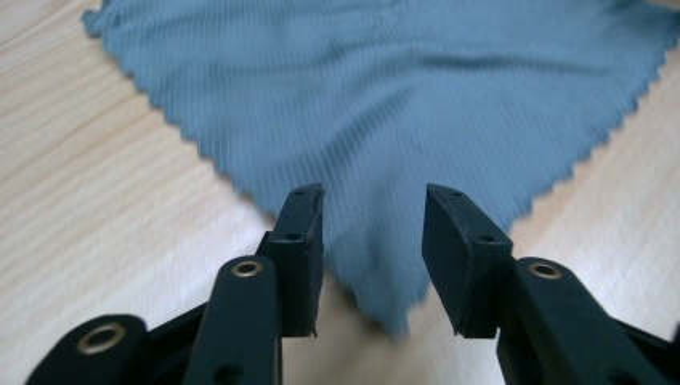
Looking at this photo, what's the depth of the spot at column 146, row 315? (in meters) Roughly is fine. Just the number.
0.12
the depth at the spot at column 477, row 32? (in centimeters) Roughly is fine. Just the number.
18
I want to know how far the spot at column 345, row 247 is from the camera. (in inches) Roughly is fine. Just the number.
5
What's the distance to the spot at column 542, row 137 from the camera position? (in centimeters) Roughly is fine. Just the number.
15
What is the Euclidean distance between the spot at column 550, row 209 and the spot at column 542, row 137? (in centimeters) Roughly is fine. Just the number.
4
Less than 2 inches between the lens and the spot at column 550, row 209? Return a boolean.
False
